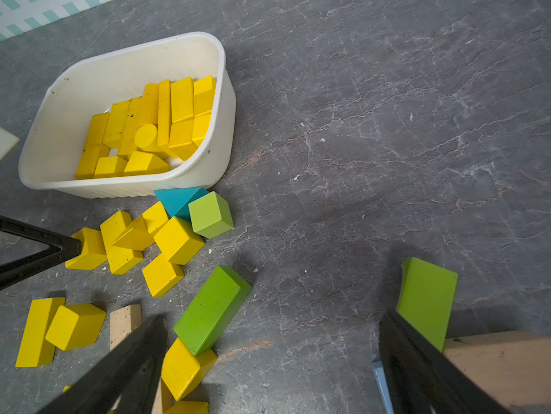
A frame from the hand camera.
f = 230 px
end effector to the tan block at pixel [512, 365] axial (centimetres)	2
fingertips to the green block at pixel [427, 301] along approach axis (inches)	2
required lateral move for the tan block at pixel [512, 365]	right
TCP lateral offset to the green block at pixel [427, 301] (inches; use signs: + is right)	4
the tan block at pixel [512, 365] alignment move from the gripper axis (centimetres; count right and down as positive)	[14, 5]
